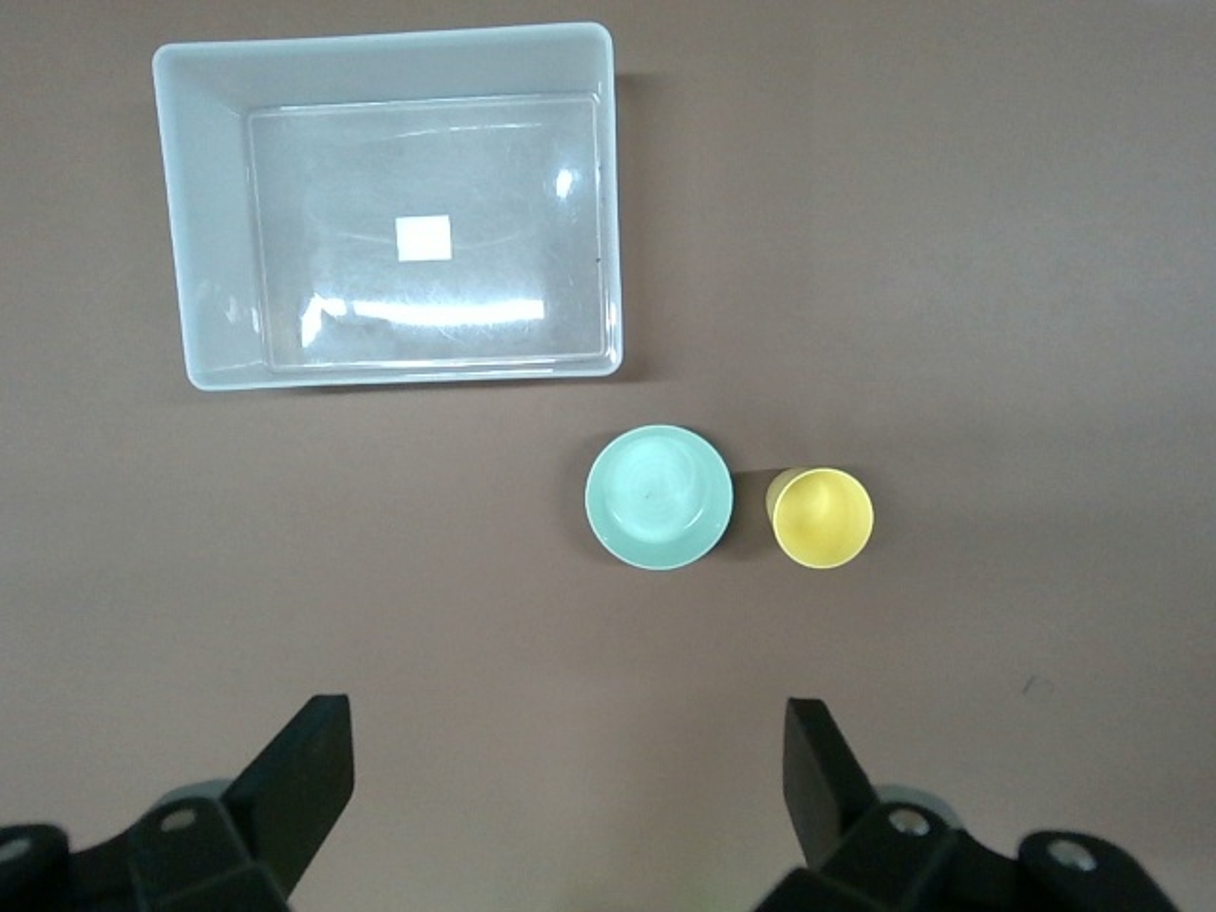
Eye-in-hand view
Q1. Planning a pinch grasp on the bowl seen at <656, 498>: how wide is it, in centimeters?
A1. 12.6cm

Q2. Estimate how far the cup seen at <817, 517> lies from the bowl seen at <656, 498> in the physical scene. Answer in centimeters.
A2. 13.8cm

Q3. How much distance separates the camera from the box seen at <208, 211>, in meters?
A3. 0.561m

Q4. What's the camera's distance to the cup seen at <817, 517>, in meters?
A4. 0.624m

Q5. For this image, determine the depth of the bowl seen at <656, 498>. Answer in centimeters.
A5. 64.2cm

